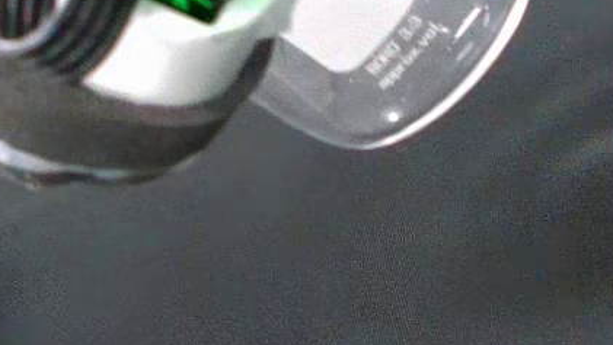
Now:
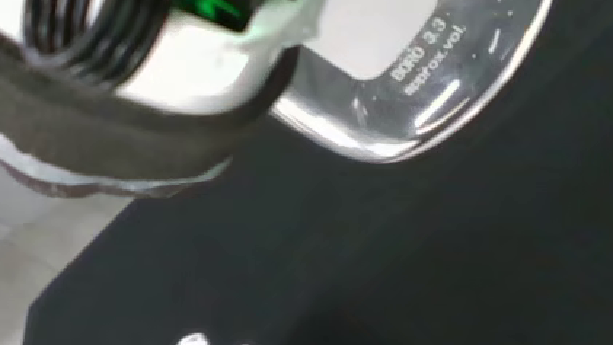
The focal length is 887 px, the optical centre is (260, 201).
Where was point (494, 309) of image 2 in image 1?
[174, 303]
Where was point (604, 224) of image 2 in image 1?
[395, 209]
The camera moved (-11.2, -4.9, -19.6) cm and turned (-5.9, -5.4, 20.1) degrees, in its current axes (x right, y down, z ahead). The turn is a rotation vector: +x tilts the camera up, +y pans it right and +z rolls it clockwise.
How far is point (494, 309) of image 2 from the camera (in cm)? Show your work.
Same point in image 1: (174, 303)
Lens distortion: small
With the camera's turn undone = (174, 303) rotated by (5.9, 5.4, -20.1) degrees = (281, 221)
Parallax in x = 281 - 494 = -213 px
Pixels from centre = 281 - 260 = 21 px
Depth = (focal length * move right - pixels from centre * move ahead) / parallax = (887 * (-11.2) - 21 * (-19.6)) / (-213) = (-9934.4 - (-411.6)) / (-213) = -9522.8 / (-213) = 44.7 cm
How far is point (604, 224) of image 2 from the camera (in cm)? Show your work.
Same point in image 1: (395, 209)
Lens distortion: small
With the camera's turn undone = (395, 209) rotated by (5.9, 5.4, -20.1) degrees = (460, 55)
Parallax in y = 55 - 224 = -169 px
Pixels from centre = 55 - 201 = -146 px
Depth = (focal length * move down - pixels from centre * move ahead) / parallax = (887 * (-4.9) - (-146) * (-19.6)) / (-169) = (-4346.3 - 2861.6) / (-169) = -7207.9 / (-169) = 42.7 cm
